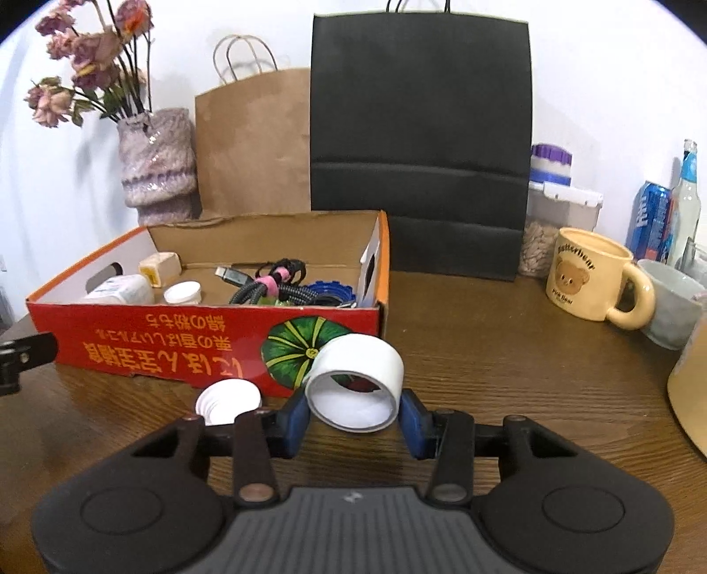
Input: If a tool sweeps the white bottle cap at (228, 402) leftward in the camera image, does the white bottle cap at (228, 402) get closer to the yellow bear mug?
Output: no
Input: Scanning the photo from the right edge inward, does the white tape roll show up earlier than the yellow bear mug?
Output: no
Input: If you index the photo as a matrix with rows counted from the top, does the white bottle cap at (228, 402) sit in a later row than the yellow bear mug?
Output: yes
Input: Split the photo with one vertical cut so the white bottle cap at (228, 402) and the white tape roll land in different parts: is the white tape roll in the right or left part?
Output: right
